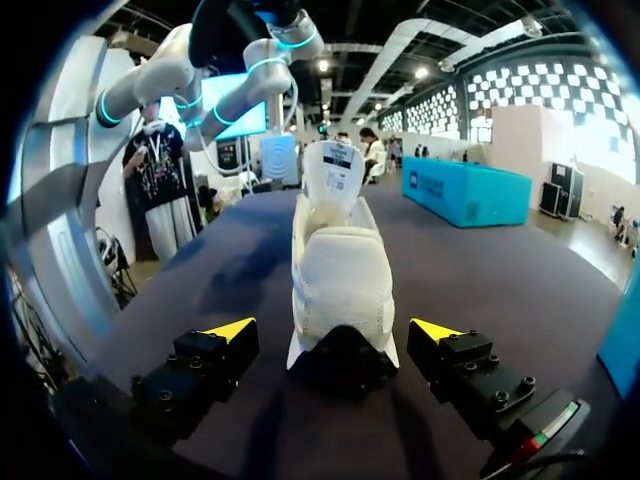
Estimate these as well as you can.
### Compare the spot at (304, 116) with the spot at (510, 207): which one is closer to the camera? Tell me briefly.
the spot at (510, 207)

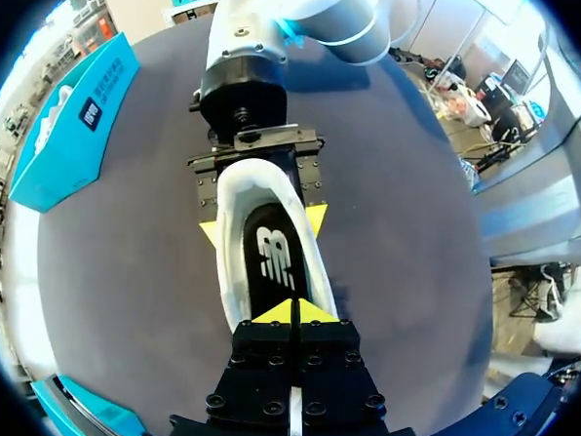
### Compare the dark insole at (271, 251) with the spot at (396, 122): which one is closer to the camera? Tell me briefly.
the dark insole at (271, 251)

